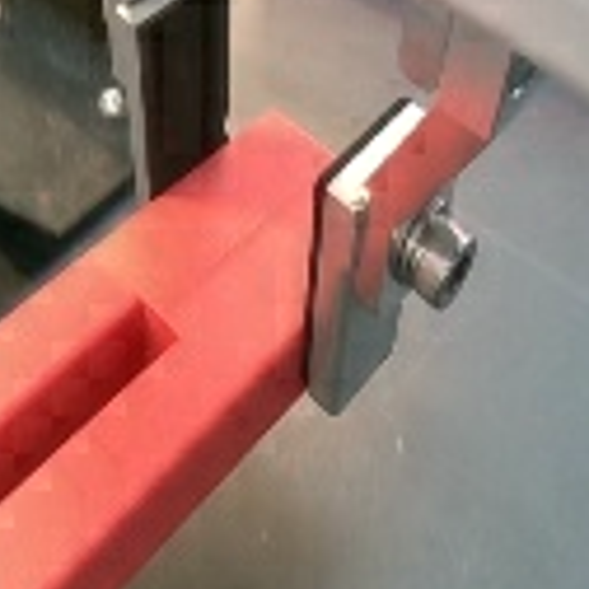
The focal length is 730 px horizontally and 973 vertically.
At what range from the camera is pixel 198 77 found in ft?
0.510

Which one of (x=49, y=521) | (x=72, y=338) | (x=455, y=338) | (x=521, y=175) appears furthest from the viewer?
(x=521, y=175)

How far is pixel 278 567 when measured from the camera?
181mm

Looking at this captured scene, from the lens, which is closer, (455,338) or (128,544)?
(128,544)

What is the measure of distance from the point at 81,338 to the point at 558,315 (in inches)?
6.22

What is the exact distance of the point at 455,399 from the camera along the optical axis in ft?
0.704

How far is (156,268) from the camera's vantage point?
14.6cm

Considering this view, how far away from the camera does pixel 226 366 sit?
133 millimetres

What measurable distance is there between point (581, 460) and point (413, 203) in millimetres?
110

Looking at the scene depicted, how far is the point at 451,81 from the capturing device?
0.118m

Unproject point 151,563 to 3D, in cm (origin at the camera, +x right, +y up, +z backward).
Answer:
(-3.6, -5.1, -18.0)

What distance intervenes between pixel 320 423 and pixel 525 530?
0.058 m

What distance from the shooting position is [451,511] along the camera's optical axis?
0.193m

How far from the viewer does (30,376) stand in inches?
5.02

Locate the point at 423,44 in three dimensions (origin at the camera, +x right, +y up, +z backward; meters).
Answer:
(0.020, 0.029, -0.121)

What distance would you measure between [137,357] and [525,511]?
0.110 meters

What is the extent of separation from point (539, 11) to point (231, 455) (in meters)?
0.082

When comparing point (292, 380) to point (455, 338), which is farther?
point (455, 338)

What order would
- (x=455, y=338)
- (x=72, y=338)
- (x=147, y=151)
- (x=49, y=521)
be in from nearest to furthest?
1. (x=49, y=521)
2. (x=72, y=338)
3. (x=147, y=151)
4. (x=455, y=338)

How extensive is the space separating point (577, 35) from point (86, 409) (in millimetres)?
99

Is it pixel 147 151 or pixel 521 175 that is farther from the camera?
pixel 521 175

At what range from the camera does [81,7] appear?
11.75 inches

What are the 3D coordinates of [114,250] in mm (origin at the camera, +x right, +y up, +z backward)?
(-37, 7, -148)
